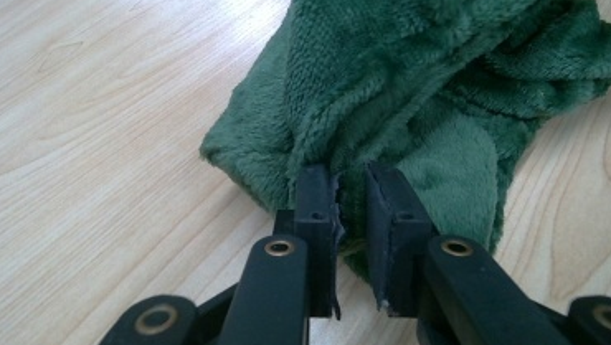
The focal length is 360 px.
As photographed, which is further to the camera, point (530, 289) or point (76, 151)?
point (76, 151)

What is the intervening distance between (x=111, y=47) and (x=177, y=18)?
0.044 meters

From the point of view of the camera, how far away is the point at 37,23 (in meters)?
0.247

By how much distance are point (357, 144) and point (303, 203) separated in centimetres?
2.9

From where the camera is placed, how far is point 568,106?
0.398 feet

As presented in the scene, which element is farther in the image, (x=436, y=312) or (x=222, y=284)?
(x=222, y=284)

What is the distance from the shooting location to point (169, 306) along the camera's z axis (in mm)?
60

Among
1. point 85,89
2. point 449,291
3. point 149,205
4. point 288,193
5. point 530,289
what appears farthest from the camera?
point 85,89

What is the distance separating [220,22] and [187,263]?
149 millimetres

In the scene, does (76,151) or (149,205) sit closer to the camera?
(149,205)

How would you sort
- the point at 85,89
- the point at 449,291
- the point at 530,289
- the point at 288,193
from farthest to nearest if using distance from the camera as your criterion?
1. the point at 85,89
2. the point at 530,289
3. the point at 288,193
4. the point at 449,291

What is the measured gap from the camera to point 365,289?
5.24 inches

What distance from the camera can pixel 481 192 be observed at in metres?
0.097

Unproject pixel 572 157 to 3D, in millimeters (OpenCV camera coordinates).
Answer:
(111, -6, 147)

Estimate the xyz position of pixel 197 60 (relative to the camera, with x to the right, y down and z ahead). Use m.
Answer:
(-0.062, -0.065, 0.207)

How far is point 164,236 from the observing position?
0.155 metres

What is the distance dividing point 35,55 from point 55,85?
0.122 ft

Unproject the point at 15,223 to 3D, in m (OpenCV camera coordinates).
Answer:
(-0.136, 0.024, 0.169)

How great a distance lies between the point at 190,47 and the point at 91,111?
6.6cm

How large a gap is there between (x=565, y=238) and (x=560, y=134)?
0.048 meters

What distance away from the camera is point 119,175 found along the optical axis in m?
0.174

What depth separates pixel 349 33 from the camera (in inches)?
3.81

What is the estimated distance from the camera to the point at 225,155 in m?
0.106
